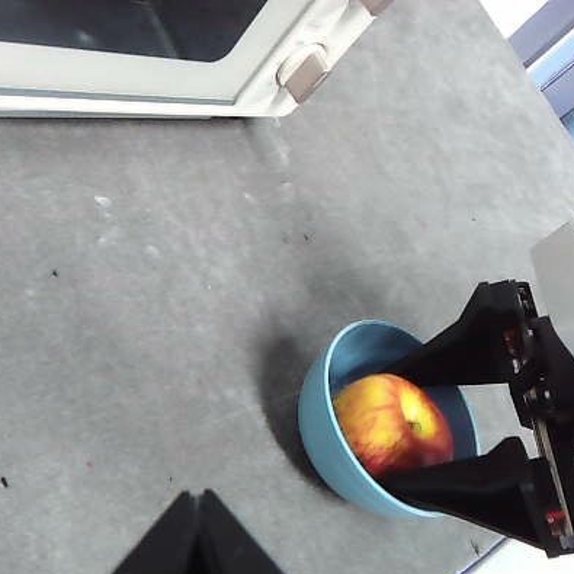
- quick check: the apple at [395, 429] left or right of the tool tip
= right
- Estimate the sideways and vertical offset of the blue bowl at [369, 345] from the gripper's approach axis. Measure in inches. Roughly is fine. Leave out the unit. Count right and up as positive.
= (4, -3)
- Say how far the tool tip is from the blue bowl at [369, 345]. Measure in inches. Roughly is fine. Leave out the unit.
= 13
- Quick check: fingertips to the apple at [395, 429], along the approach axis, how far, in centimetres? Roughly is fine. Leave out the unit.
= 22
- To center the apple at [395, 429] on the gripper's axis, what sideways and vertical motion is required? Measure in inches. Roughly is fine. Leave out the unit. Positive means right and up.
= (4, -4)
